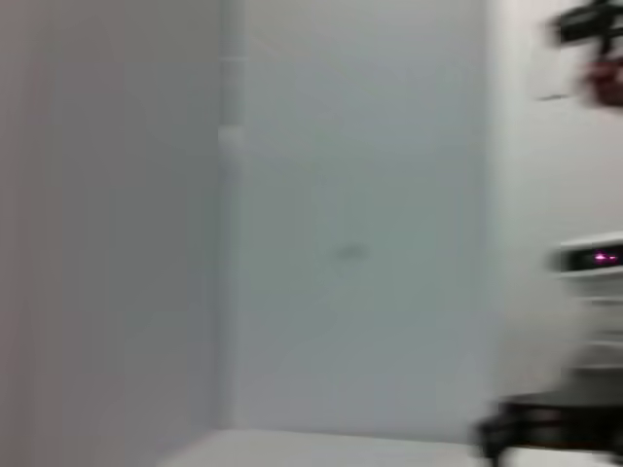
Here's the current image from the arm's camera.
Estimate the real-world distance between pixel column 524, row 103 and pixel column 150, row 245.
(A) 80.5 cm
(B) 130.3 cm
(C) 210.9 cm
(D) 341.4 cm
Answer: (B)
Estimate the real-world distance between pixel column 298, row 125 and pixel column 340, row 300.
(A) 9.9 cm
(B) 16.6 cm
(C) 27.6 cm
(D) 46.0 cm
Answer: (C)
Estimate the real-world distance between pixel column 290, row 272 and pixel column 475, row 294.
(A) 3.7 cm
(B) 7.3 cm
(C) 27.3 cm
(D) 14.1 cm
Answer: (C)
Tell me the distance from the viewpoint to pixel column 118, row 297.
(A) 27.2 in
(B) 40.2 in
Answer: (A)
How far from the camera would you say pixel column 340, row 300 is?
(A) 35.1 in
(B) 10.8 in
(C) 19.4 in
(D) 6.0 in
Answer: (A)
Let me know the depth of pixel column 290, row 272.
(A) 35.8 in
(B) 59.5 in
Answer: (A)
